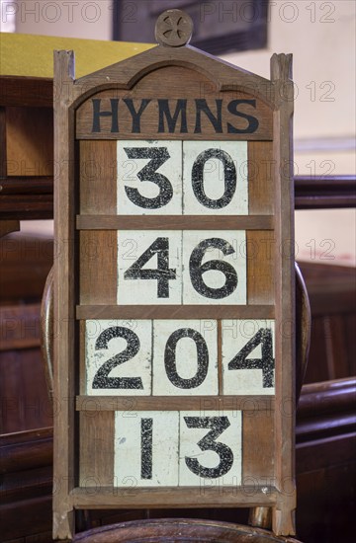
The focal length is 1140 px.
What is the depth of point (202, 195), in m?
1.602
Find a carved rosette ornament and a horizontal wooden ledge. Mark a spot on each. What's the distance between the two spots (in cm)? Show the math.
Carved rosette ornament: pixel (173, 29), depth ≈ 157.4 cm
Horizontal wooden ledge: pixel (173, 497), depth ≈ 158.8 cm
Difference in the image plane ≈ 65.2 cm
Depth difference = 158.8 − 157.4 = 1.4 cm
Total distance = √(difference in the image plane² + depth difference²) = √(65.2² + 1.4²) = 65.2 cm
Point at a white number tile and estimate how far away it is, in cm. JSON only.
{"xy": [115, 346], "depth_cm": 159.5}
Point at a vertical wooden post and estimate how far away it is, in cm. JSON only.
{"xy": [283, 287], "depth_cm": 158.8}
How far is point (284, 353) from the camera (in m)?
1.593
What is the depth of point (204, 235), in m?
1.602
